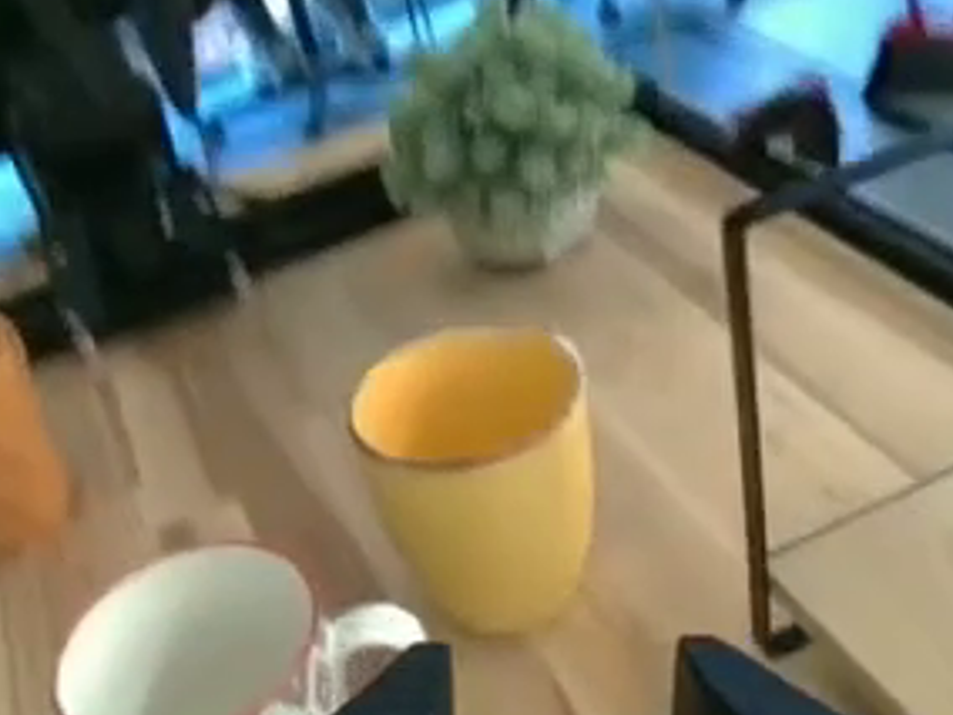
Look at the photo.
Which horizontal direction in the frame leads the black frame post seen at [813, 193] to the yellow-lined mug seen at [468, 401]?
left
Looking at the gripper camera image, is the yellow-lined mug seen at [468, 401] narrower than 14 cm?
yes
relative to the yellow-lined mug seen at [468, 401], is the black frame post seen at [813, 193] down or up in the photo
up
